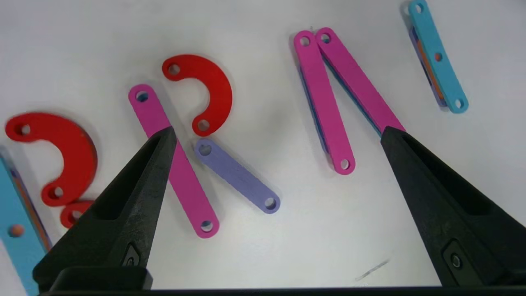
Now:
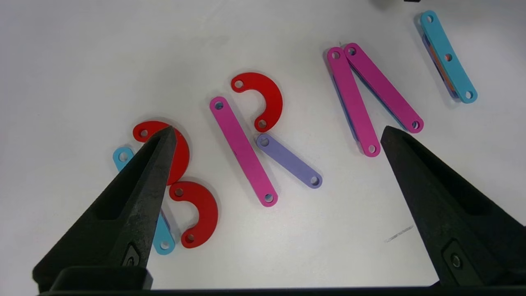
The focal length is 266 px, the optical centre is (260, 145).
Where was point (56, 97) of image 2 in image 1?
out of view
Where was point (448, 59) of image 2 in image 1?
[438, 59]
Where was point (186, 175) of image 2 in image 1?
[91, 191]
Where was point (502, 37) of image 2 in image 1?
[495, 40]
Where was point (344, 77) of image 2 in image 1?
[314, 70]
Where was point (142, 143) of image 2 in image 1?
[24, 144]
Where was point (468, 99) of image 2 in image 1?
[458, 109]
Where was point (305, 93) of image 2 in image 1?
[263, 89]
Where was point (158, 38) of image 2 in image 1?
out of view
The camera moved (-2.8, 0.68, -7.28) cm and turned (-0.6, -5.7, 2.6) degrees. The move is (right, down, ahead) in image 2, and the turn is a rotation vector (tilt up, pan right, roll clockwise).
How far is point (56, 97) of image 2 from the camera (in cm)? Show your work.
Same point in image 1: out of view, so can't triangulate
Depth ≈ 27.8 cm
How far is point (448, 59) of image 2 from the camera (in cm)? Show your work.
Same point in image 1: (438, 59)
Lens distortion: small
Corrected for the turn = (438, 59) rotated by (0.6, 5.7, -2.6) degrees = (475, 40)
Parallax in x = 475 - 448 = 27 px
Pixels from centre = 475 - 260 = 215 px
Depth = (focal length * move right - pixels from centre * move ahead) / parallax = (266 * (-2.8) - 215 * (-7.28)) / 27 = (-744.8 - (-1565.2)) / 27 = 820.4 / 27 = 30.4 cm
